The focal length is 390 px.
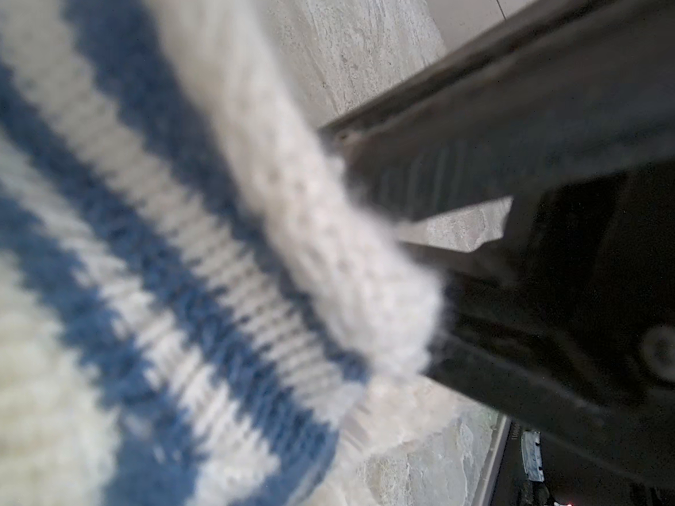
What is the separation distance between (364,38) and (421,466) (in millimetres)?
307

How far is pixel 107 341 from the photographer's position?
4.4 cm

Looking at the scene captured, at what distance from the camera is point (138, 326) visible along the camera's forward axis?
47mm

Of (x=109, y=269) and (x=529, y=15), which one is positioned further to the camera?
(x=529, y=15)

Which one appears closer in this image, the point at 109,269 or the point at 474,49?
the point at 109,269

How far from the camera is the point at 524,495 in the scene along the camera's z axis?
0.988ft

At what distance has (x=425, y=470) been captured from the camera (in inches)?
9.59

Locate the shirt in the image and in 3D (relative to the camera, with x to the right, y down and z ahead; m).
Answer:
[95, 269], at (-0.031, 0.002, 0.045)

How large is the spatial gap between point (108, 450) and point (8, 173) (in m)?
0.04

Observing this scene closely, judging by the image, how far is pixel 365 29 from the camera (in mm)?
351

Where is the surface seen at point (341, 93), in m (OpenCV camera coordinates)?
(-0.001, -0.104, 0.295)

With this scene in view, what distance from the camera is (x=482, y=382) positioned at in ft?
0.22

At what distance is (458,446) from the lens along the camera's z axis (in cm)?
27.9

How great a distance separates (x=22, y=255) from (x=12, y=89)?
0.02 m

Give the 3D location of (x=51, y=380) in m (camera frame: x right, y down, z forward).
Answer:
(-0.035, 0.015, 0.041)

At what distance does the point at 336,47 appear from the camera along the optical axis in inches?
12.12
